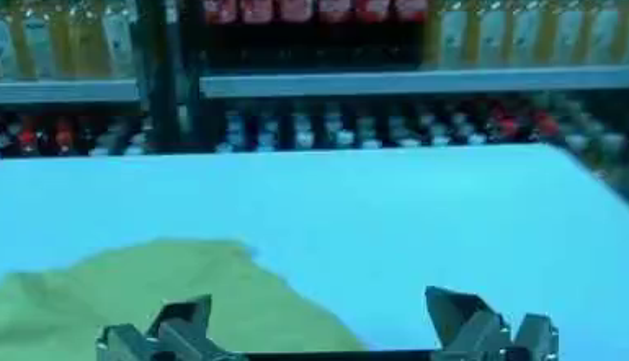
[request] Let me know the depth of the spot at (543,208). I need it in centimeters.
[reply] About 45.0 cm from the camera.
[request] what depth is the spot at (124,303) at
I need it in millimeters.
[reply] Somewhere near 341 mm.
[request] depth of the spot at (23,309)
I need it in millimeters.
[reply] Looks like 330 mm.
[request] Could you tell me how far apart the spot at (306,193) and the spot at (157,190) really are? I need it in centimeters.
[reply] Roughly 12.9 cm.
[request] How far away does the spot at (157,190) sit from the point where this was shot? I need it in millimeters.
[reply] Somewhere near 468 mm.
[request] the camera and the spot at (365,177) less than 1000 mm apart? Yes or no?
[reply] yes
